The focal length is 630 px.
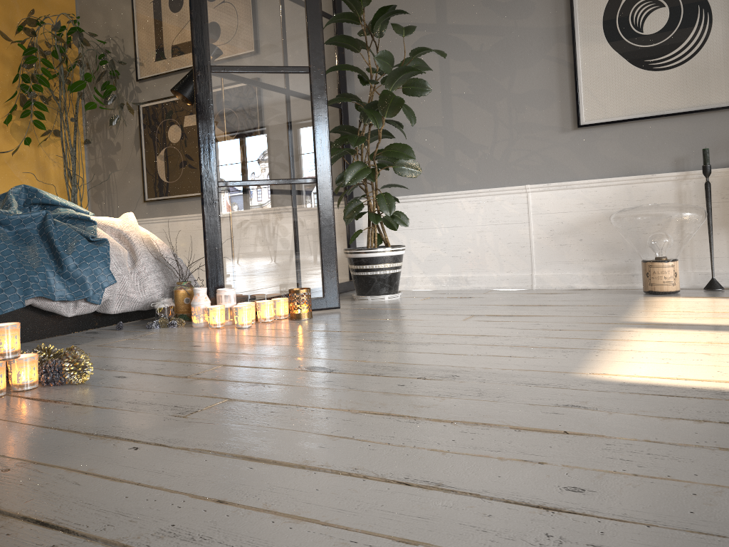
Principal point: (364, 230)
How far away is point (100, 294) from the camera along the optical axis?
2871mm

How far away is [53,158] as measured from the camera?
523 cm

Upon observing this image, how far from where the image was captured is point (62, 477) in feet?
3.62

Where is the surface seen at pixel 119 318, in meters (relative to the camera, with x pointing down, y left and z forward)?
(0.44, 1.22, 3.14)

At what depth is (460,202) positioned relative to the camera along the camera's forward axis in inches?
151

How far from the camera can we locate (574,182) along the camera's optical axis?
349cm

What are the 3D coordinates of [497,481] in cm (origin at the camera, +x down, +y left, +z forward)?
(39, -21, 97)

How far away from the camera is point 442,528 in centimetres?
84

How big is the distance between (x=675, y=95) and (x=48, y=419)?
3.13 metres

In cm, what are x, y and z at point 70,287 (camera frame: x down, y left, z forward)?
(25, 130, 278)

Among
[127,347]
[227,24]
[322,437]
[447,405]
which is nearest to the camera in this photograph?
[322,437]

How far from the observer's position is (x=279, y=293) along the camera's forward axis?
10.2ft

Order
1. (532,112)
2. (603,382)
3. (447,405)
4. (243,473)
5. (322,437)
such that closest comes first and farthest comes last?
(243,473) < (322,437) < (447,405) < (603,382) < (532,112)

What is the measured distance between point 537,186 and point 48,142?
3.97m

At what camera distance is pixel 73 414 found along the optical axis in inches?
59.9

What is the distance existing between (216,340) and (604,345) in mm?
1434

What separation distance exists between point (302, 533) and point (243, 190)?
234 cm

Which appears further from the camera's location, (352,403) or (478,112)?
(478,112)

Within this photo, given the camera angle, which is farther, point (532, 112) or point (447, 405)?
point (532, 112)

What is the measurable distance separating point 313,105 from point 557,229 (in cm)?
154

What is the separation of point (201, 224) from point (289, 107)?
6.74 feet

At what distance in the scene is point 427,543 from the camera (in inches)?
31.5

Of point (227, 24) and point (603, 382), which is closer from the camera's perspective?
point (603, 382)
